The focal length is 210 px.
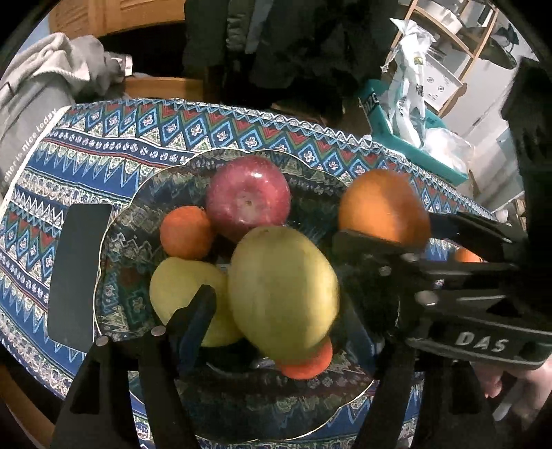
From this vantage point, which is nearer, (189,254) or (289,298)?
(289,298)

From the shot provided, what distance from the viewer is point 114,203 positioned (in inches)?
7.27

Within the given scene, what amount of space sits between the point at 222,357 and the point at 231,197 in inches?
5.25

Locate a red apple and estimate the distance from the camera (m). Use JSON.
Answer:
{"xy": [248, 196], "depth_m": 0.152}

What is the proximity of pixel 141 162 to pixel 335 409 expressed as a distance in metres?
0.336

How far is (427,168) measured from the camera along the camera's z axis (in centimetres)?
41.0

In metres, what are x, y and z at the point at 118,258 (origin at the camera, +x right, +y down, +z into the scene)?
(-0.155, 0.025, 0.168)

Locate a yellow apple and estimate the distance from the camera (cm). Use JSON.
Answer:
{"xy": [182, 286], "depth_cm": 12.3}

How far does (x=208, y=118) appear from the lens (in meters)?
0.229

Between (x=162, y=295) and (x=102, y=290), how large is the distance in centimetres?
9.7

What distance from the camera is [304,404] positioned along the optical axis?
0.478ft

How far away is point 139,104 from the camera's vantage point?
0.698 ft

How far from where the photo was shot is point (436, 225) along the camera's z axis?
0.401ft

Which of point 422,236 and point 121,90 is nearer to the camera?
point 422,236

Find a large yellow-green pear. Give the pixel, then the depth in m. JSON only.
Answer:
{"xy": [283, 294], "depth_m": 0.087}

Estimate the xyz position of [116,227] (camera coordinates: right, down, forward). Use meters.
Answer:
(-0.164, -0.005, 0.175)

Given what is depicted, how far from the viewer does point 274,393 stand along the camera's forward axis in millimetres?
148

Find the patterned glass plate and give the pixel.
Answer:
(137, 221)

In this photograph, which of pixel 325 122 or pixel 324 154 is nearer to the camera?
pixel 324 154

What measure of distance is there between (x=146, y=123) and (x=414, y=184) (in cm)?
39.0

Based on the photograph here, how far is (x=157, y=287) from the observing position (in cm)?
12.3
